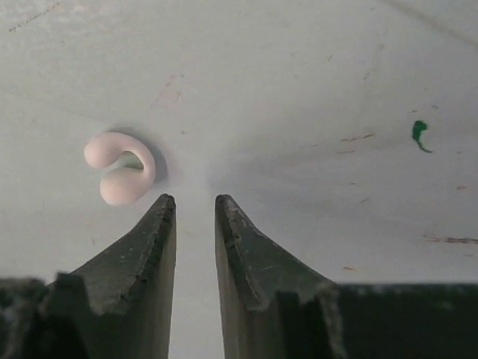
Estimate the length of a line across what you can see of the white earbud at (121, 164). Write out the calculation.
Actual size ~ 2.7 cm
Opposite edges: (108, 133), (137, 199)
Size in pixels = sqrt((137 - 108)**2 + (199 - 133)**2) = 72 px
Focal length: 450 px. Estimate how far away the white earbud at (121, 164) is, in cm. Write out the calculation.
Distance = focal length * actual size / size in pixels = 450 * 2.7 / 72 = 16.9 cm
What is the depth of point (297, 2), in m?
0.12
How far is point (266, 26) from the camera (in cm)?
13.0
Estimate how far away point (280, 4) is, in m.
0.13
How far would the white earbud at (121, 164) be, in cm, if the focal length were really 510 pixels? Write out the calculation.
Distance = focal length * actual size / size in pixels = 510 * 2.7 / 72 = 19.1 cm
